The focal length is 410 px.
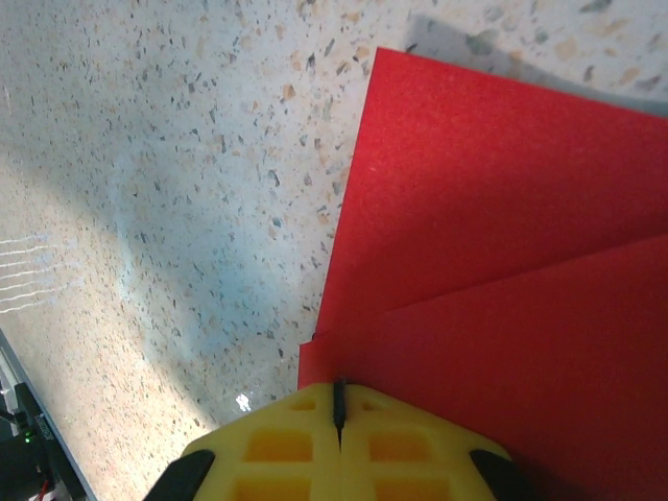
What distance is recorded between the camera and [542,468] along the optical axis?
6.4 cm

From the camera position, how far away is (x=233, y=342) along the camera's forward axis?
125 millimetres

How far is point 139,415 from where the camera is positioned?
20.5 cm

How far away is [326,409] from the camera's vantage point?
0.250ft

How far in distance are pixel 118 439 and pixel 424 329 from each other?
0.802 feet

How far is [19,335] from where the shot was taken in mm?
435

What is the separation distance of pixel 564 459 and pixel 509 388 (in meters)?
0.012

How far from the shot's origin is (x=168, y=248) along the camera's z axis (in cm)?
14.3

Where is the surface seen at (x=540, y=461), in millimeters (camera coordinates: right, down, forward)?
(32, 33, 64)

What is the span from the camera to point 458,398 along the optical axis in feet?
0.234

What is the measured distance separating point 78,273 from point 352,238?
210 millimetres

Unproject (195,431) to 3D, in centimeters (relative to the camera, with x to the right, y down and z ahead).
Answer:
(-5.5, 7.0, 16.0)

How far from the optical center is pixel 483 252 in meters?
0.064

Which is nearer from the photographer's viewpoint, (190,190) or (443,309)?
(443,309)

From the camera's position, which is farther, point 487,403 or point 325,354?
point 325,354

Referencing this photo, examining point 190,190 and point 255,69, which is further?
point 190,190

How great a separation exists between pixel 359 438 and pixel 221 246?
72 mm

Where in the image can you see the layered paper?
[501, 240]
